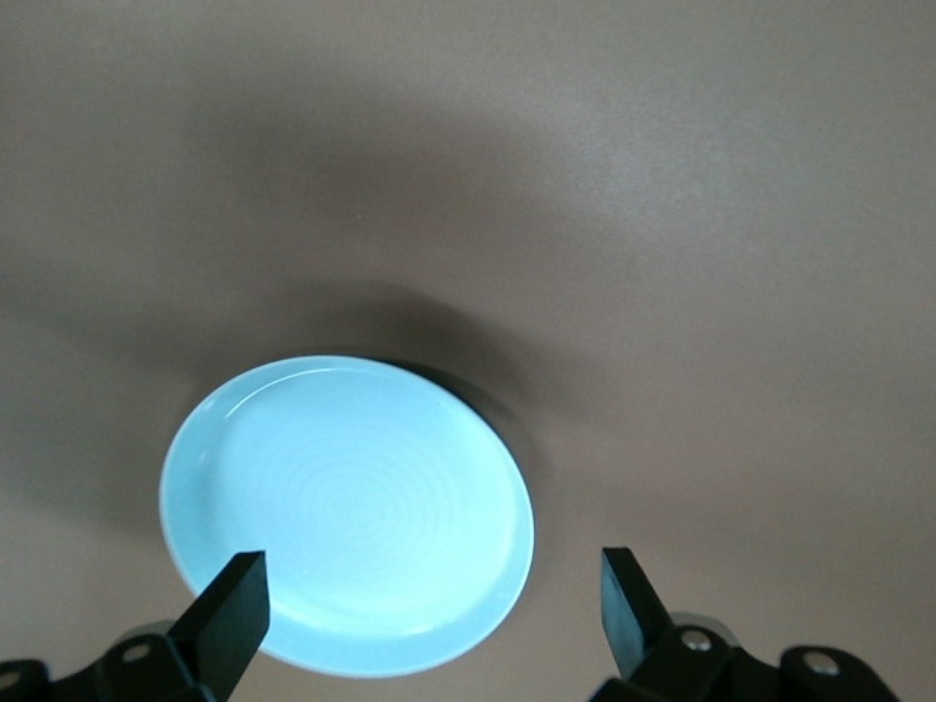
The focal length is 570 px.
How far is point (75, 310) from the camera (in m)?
0.267
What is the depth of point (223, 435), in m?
0.279
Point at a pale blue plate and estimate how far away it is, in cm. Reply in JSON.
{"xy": [382, 497], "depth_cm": 28.6}
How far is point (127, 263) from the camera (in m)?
0.258
